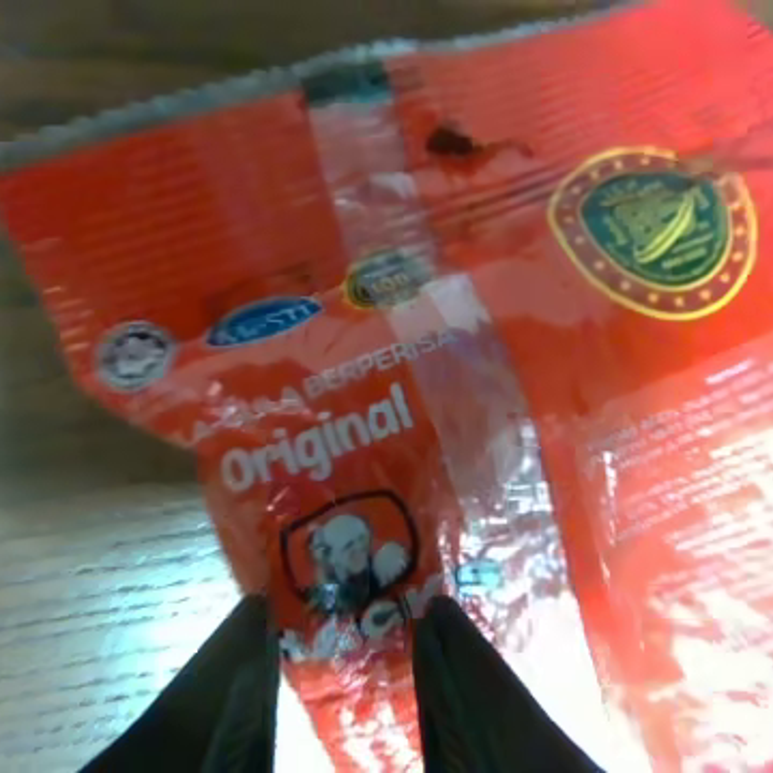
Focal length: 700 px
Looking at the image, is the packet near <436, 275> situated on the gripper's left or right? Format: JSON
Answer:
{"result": "right"}
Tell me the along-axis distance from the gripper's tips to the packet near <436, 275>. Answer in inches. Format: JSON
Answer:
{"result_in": 0.7}
